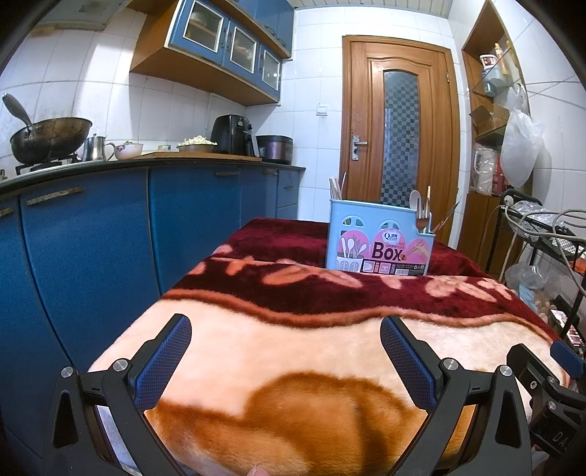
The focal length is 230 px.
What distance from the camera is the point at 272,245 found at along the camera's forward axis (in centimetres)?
44.5

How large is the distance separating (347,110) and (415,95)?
0.532 meters

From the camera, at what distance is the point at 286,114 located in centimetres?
150.9

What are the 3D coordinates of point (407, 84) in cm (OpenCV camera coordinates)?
(84.6, -117.4, 110.9)

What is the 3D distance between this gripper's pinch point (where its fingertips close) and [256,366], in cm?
7.2

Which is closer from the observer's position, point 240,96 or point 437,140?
point 437,140

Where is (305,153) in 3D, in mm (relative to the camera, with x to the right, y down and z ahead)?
(127, -717, 1559)

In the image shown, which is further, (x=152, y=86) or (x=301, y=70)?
(x=301, y=70)

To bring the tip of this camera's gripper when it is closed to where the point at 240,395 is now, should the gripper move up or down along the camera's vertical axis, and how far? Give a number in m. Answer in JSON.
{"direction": "down", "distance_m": 0.068}

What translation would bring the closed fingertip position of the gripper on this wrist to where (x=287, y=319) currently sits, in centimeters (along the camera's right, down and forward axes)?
(-0.1, 3.7, 9.5)

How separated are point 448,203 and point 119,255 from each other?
5.824 ft

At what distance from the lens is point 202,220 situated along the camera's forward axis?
2.526ft

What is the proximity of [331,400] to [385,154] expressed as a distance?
1578 millimetres

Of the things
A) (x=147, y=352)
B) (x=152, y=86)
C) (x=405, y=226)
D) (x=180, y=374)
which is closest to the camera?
(x=147, y=352)

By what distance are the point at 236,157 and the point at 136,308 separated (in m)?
0.664

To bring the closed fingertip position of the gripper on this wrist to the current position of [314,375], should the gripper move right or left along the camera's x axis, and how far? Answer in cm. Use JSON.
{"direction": "right", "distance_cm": 2.1}

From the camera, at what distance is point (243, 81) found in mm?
1057

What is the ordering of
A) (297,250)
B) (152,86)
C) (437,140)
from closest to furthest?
(297,250) → (152,86) → (437,140)

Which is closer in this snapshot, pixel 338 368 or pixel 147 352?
pixel 147 352

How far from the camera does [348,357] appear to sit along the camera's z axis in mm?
175

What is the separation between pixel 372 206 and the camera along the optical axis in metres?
0.328

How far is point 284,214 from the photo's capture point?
4.810 feet

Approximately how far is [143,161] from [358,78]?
5.050 ft

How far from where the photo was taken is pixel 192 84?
1.007 meters

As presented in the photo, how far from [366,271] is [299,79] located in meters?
1.699

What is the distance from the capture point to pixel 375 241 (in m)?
0.337

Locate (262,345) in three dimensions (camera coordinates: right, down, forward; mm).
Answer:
(-23, 84, 187)
